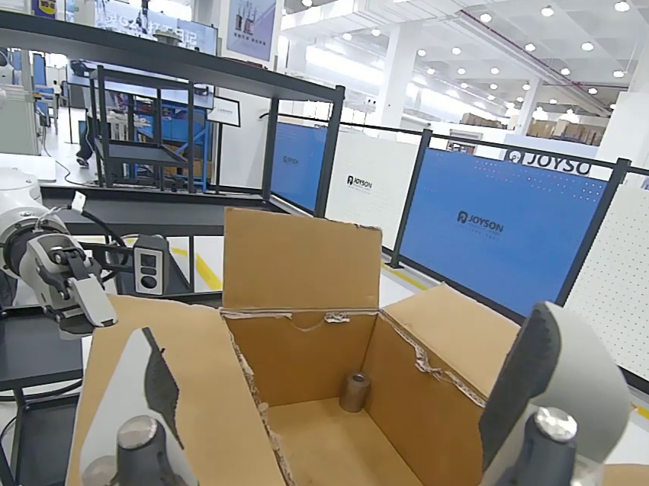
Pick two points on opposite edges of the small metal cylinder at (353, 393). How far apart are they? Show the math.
True span ~ 6.0 cm
Edge pixels: (348, 411), (361, 372)
Span in pixels = sqrt((361 - 348)**2 + (411 - 372)**2) = 41 px
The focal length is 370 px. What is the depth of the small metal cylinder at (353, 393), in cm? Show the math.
Depth = focal length * true span / span in pixels = 370 * 6.0 / 41 = 54.1 cm
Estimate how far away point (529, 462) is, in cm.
7.1
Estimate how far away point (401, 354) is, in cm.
48.5
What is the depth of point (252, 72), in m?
0.765
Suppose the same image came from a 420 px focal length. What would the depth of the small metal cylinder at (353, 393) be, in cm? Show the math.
Depth = focal length * true span / span in pixels = 420 * 6.0 / 41 = 61.5 cm
